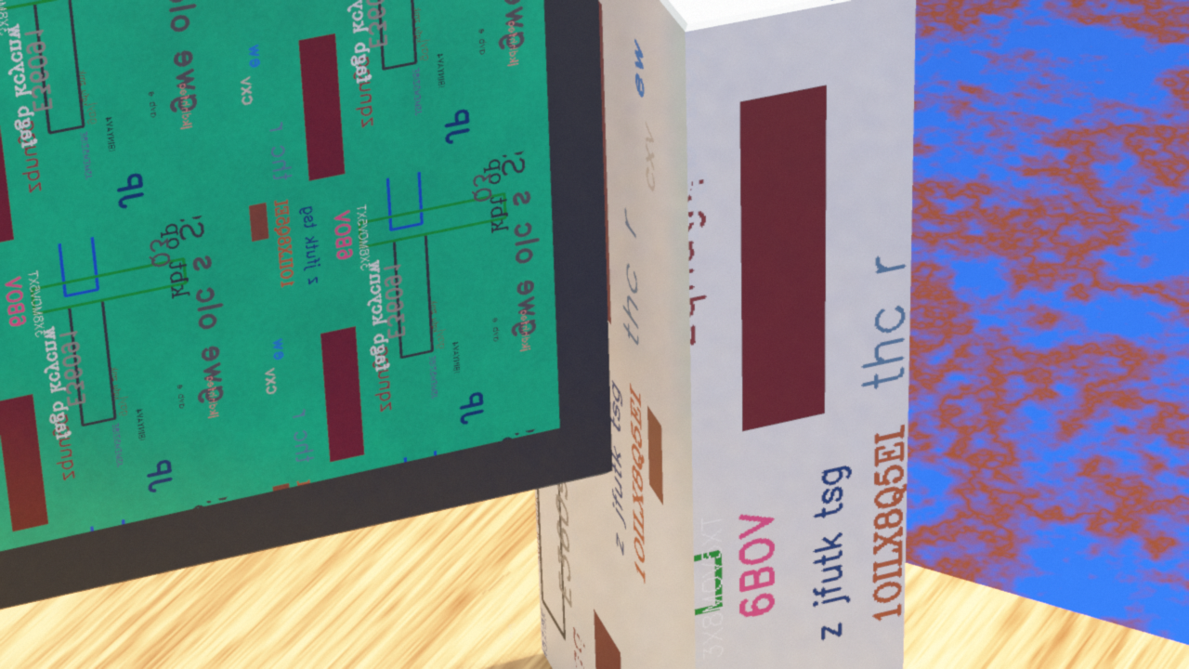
[request] Work out how far pixel (614, 204) is from the camera's viewpoint.
1. 2401 mm
2. 1006 mm
3. 1554 mm
4. 651 mm
[reply] 4
[request] Guess how far pixel (337, 233) is from the lens.
1. 906 mm
2. 607 mm
[reply] 2
[request] For the log: distance between pixel (68, 370) and pixel (164, 59)?
1. 53 mm
2. 14 mm
3. 27 mm
4. 7 mm
[reply] 1
[request] Which has more distance from the camera: pixel (908, 491) or pixel (68, 370)?
1. pixel (908, 491)
2. pixel (68, 370)
[reply] 1
[request] Depth to pixel (970, 492), please.
1. 3804 mm
2. 2392 mm
3. 6051 mm
[reply] 2
